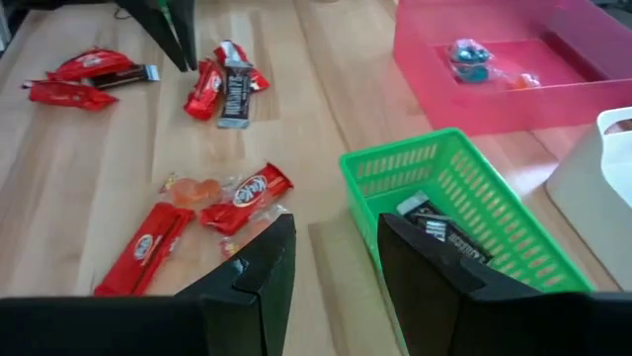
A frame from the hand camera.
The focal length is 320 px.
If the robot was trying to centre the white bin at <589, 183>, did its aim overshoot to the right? no
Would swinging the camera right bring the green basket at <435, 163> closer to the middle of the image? yes
